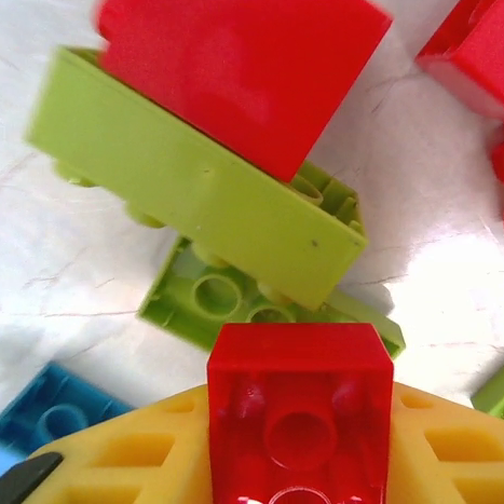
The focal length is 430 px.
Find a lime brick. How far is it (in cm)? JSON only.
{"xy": [294, 234], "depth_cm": 7.9}
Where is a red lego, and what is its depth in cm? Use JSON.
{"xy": [256, 64], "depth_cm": 6.9}
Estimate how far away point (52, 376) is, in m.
0.135
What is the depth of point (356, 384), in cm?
7.1
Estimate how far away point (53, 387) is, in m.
0.134
